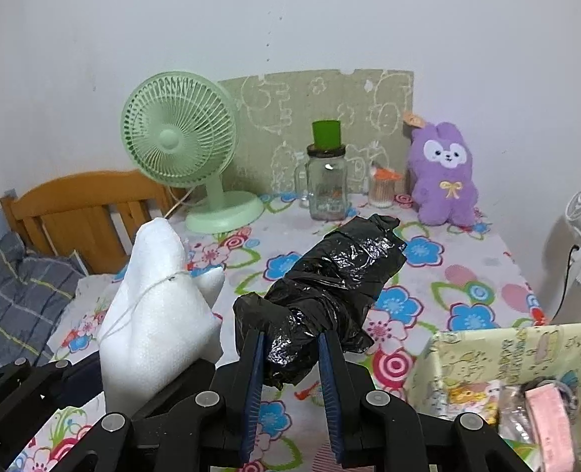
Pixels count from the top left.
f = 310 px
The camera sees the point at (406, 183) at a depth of 67.8 cm.
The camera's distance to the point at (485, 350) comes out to 21.0 cm.
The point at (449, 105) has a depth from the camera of 56.3 cm.
